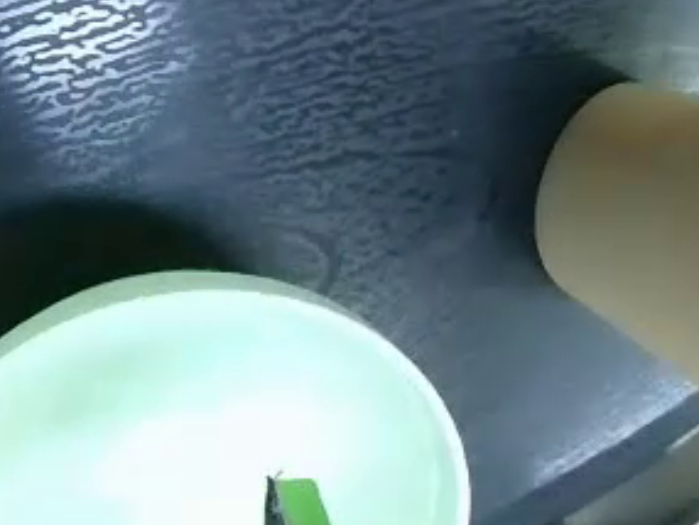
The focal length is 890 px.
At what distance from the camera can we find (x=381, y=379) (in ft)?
0.542

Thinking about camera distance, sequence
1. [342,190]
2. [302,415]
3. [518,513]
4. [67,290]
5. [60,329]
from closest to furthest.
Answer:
[60,329], [302,415], [67,290], [342,190], [518,513]

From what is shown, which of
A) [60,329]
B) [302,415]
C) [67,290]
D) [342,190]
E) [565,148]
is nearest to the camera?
[60,329]

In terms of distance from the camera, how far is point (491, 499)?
29.3cm

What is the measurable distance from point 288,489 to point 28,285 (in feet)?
0.277

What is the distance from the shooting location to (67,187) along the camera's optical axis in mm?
184

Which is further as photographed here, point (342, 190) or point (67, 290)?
point (342, 190)

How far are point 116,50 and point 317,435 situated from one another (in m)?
0.090

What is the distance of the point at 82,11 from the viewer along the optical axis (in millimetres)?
174

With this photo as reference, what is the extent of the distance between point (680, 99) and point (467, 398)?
10.7 centimetres

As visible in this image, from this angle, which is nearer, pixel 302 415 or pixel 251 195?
pixel 302 415

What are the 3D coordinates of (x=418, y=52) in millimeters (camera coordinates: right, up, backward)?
(18, 52, -218)

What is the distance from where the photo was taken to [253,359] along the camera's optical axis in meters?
0.158

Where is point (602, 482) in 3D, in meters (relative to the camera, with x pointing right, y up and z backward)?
(0.097, -0.081, -0.322)

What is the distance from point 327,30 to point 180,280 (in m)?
0.083

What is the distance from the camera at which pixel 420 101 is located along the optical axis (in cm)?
22.3

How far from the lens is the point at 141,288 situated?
0.147m

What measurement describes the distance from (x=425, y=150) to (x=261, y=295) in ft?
0.314

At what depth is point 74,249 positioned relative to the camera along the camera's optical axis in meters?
0.190

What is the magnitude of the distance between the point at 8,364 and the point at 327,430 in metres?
0.063

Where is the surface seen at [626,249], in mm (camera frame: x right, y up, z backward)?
(71, 4, -221)

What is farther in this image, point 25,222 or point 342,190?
point 342,190

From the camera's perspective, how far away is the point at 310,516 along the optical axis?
0.134 metres
